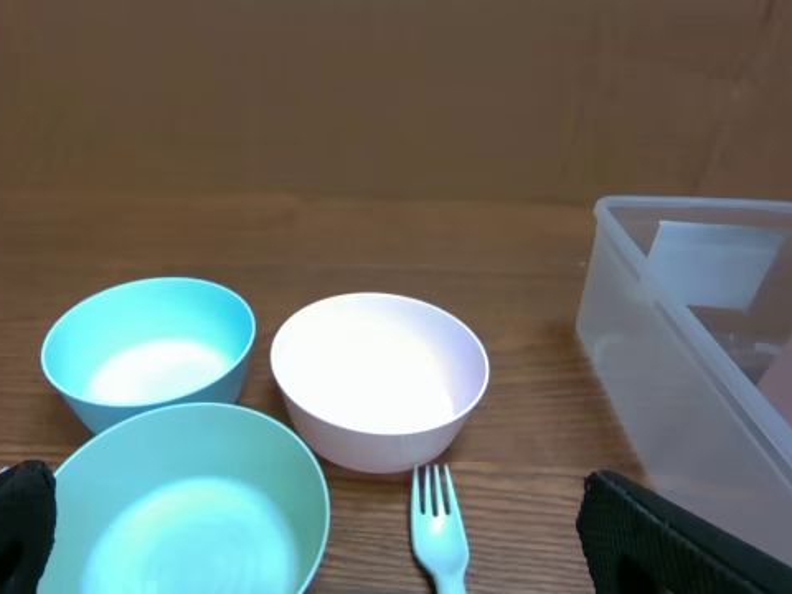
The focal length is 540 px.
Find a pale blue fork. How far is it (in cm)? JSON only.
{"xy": [439, 535], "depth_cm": 24.6}
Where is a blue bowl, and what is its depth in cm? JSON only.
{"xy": [146, 348], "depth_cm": 36.0}
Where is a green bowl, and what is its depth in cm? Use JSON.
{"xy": [193, 504], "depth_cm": 26.3}
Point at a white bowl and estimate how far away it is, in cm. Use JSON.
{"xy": [380, 362], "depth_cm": 34.5}
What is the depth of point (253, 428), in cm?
25.4
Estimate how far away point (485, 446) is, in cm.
30.2
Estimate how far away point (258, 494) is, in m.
0.26
